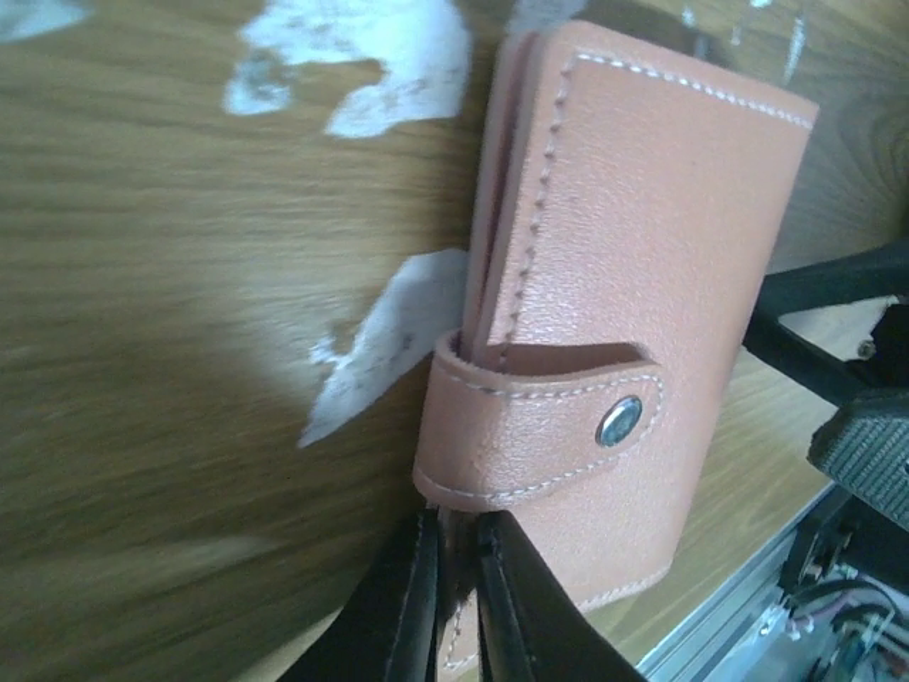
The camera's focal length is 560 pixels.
Input: In the left-right direction, how far is the card holder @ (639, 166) from the fingers? Measure in inches.
Output: right: 1.0
Input: Vertical misalignment, gripper frame, to the card holder: how much and which way? Measure in inches.
Output: up: 2.4
